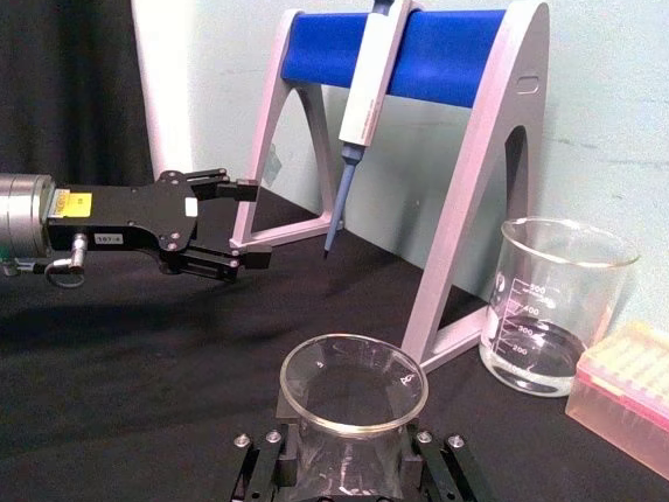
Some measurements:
<question>camera to the surface at (416,243) distance pls
I need it in millimetres.</question>
<answer>550mm</answer>
<question>Compare the depth of the surface at (343,479) and the surface at (13,139). Which is farther?</question>
<answer>the surface at (13,139)</answer>
<question>Can you tell if the surface at (188,461) is more than 200mm away from the camera? True or false?</question>
<answer>true</answer>
<question>I'd like to know which is nearer the camera: the surface at (230,388) or the surface at (293,48).</question>
<answer>the surface at (230,388)</answer>
